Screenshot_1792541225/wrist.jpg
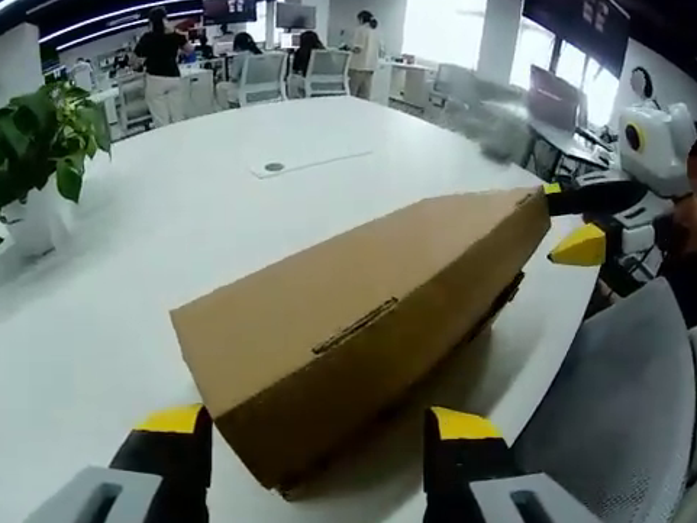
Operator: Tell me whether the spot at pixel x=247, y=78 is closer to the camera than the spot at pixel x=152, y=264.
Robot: No.
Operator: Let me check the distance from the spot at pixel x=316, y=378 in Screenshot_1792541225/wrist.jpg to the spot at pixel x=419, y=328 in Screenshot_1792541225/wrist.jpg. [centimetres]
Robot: 5.3cm.
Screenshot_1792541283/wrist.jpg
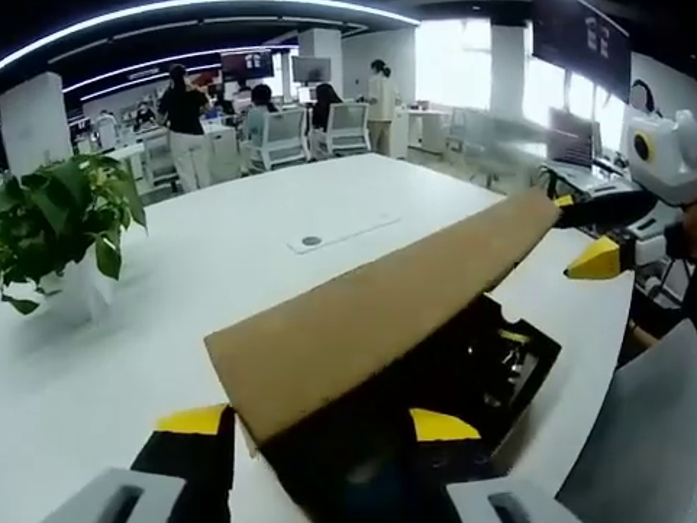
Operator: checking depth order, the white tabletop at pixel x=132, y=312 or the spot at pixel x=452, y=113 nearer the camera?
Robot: The white tabletop at pixel x=132, y=312.
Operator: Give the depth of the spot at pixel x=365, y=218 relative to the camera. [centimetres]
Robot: 73.6cm.
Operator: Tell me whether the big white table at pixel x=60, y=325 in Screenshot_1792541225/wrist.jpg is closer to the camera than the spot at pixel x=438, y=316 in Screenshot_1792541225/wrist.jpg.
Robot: No.
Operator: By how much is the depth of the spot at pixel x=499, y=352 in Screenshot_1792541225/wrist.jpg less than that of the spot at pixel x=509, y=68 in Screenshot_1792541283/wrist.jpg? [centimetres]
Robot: 311.5cm.
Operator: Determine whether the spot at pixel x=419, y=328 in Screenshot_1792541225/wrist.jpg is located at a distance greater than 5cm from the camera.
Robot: Yes.
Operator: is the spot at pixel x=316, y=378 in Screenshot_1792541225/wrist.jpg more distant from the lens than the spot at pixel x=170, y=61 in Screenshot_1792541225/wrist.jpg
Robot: No.
